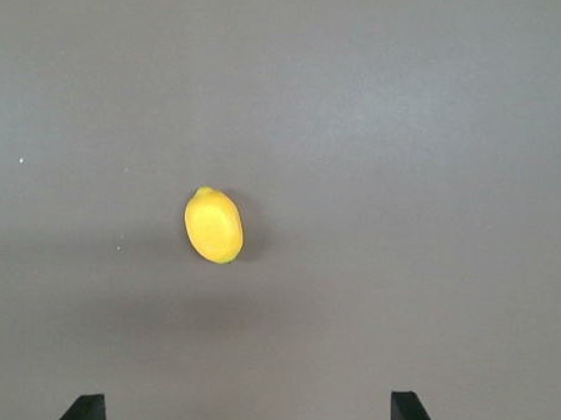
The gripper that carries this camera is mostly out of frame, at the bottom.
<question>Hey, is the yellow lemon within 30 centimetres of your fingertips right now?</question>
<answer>No</answer>
